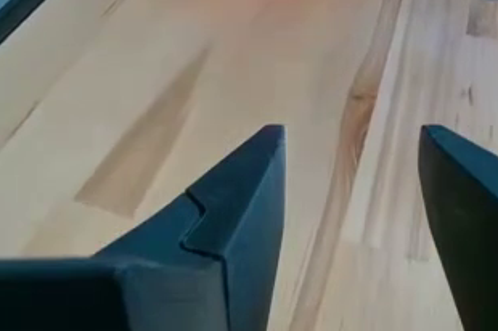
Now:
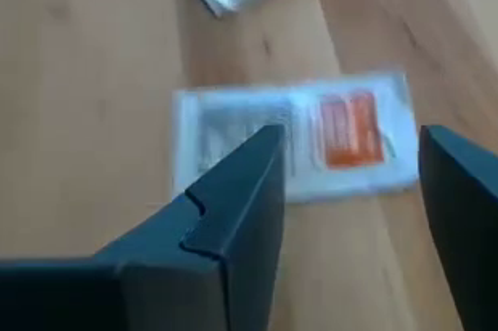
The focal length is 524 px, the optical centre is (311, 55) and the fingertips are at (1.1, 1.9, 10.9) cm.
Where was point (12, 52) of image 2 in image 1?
[440, 106]
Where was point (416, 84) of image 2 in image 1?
out of view
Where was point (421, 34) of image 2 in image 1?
out of view
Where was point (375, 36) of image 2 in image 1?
out of view
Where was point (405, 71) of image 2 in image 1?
out of view
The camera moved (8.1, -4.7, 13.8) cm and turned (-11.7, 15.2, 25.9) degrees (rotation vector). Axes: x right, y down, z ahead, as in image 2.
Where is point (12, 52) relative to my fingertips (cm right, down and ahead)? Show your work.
Same point in image 1: (440, 106)
Lens distortion: small
Corrected for the turn = (440, 106) rotated by (11.7, -15.2, -25.9) degrees = (288, -28)
Shift in x = 288 − 12 = 276 px
Pixels from centre = 288 − 311 = -23 px
Depth = (focal length × move right − pixels from centre × move ahead) ÷ shift = (524 × 8.1 − (-23) × 13.8) ÷ 276 = (4244.4 − (-317.4)) ÷ 276 = 4561.8 ÷ 276 = 16.5 cm
Right of the camera = (x − centre x) × depth ÷ focal length = (12 − 311) × 16.5 ÷ 524 = -9.4 cm
Down from the camera = (y − centre y) × depth ÷ focal length = (52 − 55) × 16.5 ÷ 524 = -0.1 cm
From the fingertips = (right, down, depth) − fingertips = (-9.4, -0.1, 16.5) − (1.1, 1.9, 10.9) = (-10.5, -2.0, 5.6) cm
Would the fingertips close on that exact spot? no
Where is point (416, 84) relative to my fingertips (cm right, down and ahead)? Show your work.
Same point in image 1: out of view, so can't triangulate
Estimated depth ≈ 14.7 cm
Right of the camera = (x − centre x) × depth ÷ focal length = (416 − 311) × 14.7 ÷ 524 = 2.9 cm
Down from the camera = (y − centre y) × depth ÷ focal length = (84 − 55) × 14.7 ÷ 524 = 0.8 cm
From the fingertips = (right, down, depth) − fingertips = (2.9, 0.8, 14.7) − (1.1, 1.9, 10.9) = (1.8, -1.1, 3.8) cm
Would the fingertips close on that exact spot? no
